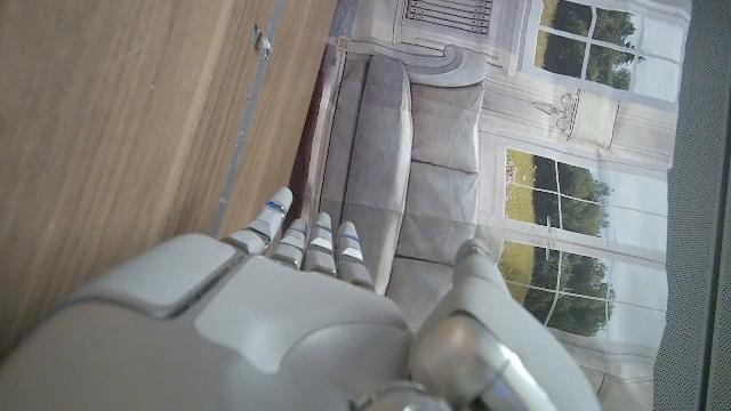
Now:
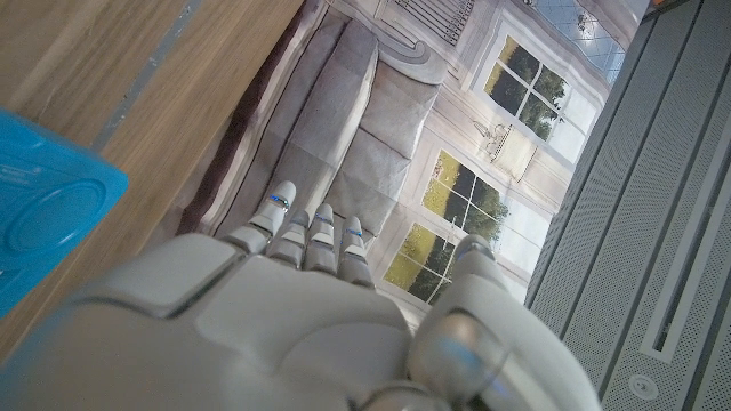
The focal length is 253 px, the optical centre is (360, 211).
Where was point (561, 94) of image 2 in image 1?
[630, 30]
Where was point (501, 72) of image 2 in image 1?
[549, 37]
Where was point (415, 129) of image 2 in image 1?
[470, 138]
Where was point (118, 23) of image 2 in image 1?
[192, 190]
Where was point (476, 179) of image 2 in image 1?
[558, 165]
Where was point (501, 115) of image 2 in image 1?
[564, 84]
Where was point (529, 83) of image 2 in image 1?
[586, 35]
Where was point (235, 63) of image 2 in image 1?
[282, 151]
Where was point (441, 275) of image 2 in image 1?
[554, 290]
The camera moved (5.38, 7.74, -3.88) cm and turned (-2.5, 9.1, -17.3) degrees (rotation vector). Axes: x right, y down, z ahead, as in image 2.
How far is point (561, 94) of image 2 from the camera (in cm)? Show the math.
In image 1: (630, 30)
Lens distortion: small, but non-square pixels can throw off triangulation
Estimated depth: about 71.2 cm
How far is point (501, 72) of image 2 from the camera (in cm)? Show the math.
In image 1: (549, 37)
Lens distortion: small, but non-square pixels can throw off triangulation
Estimated depth: about 66.7 cm
